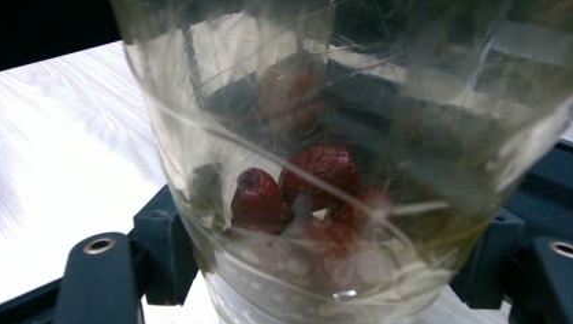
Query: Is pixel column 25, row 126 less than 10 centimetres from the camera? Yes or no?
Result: No.
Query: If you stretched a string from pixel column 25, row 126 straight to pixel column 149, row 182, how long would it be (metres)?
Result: Approximately 0.161 metres.
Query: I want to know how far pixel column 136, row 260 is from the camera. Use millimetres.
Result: Approximately 64 millimetres.
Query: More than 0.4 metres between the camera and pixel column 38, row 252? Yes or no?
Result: No.
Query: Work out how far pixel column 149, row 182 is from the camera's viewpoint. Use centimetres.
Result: Approximately 23.5 centimetres.
